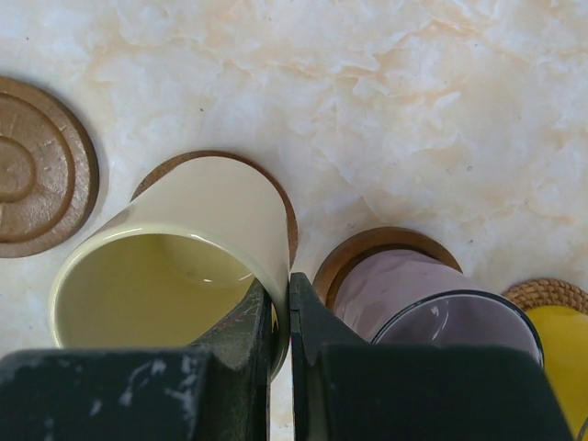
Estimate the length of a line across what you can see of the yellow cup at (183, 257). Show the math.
Physical span ≈ 6.8 cm
Opposite edges: (81, 244), (288, 271)
Apparent span = √((288 − 81)² + (271 − 244)²) = 209 px
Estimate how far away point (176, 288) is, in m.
0.18
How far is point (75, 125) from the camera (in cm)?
21.4
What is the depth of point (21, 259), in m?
0.23
